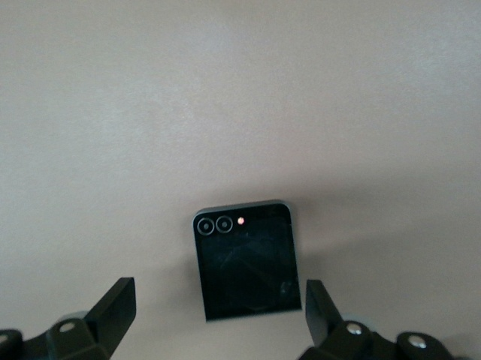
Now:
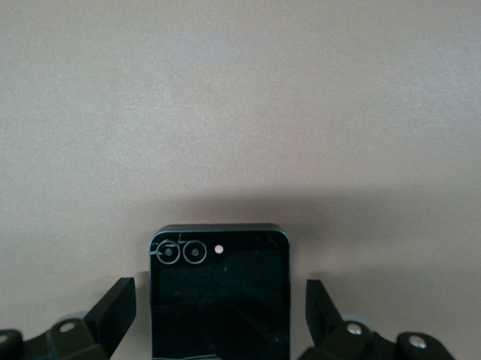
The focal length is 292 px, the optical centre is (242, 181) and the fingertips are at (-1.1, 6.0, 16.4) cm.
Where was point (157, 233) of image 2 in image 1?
[196, 215]
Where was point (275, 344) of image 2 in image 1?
[282, 295]
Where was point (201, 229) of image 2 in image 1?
[226, 208]
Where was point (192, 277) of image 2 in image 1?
[224, 242]
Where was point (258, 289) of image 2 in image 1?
[274, 249]
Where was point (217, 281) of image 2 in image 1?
[242, 244]
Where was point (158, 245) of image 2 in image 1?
[199, 222]
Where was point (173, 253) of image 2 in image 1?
[209, 227]
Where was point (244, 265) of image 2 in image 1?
[261, 232]
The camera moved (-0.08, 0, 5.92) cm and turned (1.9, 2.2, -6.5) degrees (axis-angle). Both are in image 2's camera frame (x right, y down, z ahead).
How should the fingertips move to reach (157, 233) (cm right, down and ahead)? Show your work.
In image 1: (196, 215)
Lens distortion: small
Corrected for the turn = (196, 215) rotated by (-1.9, -2.2, 6.5) degrees = (180, 219)
Parallax in x = 180 - 157 = 23 px
Pixels from centre = 180 - 242 = -62 px
Depth = (focal length * move right - pixels from centre * move ahead) / parallax = (292 * (-0.08) - (-62) * 5.92) / 23 = (-23.36 - (-367.04)) / 23 = 343.68 / 23 = 14.9 cm
Right of the camera = (x - centre x) * depth / focal length = (157 - 242) * 14.9 / 292 = -4.3 cm
Down from the camera = (y - centre y) * depth / focal length = (233 - 181) * 14.9 / 292 = 2.7 cm
Offset = (right, down, depth) - fingertips = (-4.3, 2.7, 14.9) - (-1.1, 6.0, 16.4) = (-3.2, -3.3, -1.5) cm
Is that point where the fingertips would close? no
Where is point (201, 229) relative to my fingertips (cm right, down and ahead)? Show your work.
In image 1: (226, 208)
Lens distortion: small
Corrected for the turn = (226, 208) rotated by (-1.9, -2.2, 6.5) degrees = (211, 215)
Parallax in y = 215 - 229 = -14 px
Pixels from centre = 215 - 181 = 34 px
Depth = (focal length * move down - pixels from centre * move ahead) / parallax = (292 * 0 - 34 * 5.92) / (-14) = (0 - 201.28) / (-14) = -201.28 / (-14) = 14.4 cm
Right of the camera = (x - centre x) * depth / focal length = (201 - 242) * 14.4 / 292 = -2.0 cm
Down from the camera = (y - centre y) * depth / focal length = (229 - 181) * 14.4 / 292 = 2.4 cm
Offset = (right, down, depth) - fingertips = (-2.0, 2.4, 14.4) - (-1.1, 6.0, 16.4) = (-0.9, -3.6, -2.0) cm
Is that point where the fingertips would close? no
